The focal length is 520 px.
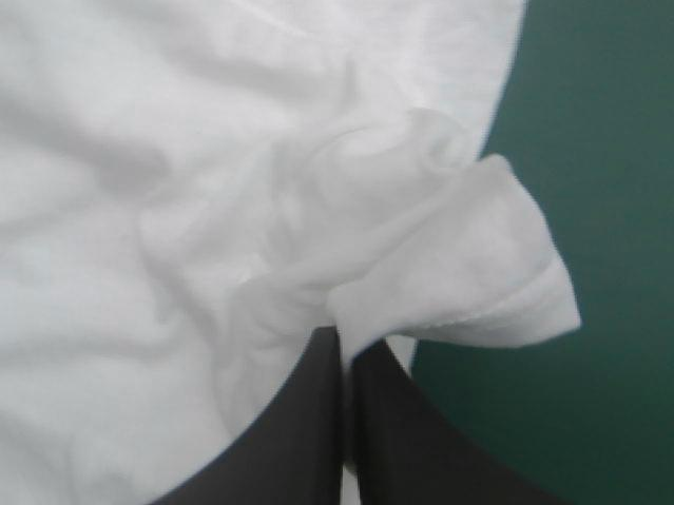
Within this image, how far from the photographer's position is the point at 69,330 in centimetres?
20.6

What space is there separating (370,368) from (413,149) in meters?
0.088

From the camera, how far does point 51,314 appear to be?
0.206 metres

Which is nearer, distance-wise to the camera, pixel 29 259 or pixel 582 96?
pixel 582 96

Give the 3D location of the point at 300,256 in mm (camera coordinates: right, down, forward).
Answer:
(-13, 1, 179)

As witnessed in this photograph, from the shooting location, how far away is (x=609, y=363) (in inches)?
7.10

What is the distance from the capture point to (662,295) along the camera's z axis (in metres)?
0.173

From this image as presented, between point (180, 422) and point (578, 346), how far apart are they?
0.491 ft

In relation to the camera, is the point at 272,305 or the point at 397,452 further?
the point at 272,305

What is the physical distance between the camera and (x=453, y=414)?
7.63 inches

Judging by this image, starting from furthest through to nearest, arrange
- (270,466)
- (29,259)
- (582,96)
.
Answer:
(29,259) → (582,96) → (270,466)

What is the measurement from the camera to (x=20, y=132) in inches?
7.57

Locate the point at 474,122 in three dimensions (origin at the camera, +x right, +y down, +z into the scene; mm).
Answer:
(45, -43, 171)

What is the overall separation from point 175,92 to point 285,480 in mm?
153

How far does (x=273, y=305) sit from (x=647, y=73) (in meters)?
0.139

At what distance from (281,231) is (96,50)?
91 millimetres

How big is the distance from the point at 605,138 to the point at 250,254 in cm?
12.5

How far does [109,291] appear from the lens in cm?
20.3

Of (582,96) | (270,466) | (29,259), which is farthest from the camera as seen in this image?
(29,259)

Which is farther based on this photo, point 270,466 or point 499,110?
point 499,110

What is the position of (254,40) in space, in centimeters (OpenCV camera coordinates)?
(-2.8, -7.1, 17.2)

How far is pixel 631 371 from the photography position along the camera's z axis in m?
0.180

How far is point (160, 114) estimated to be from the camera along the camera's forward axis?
18.2 cm
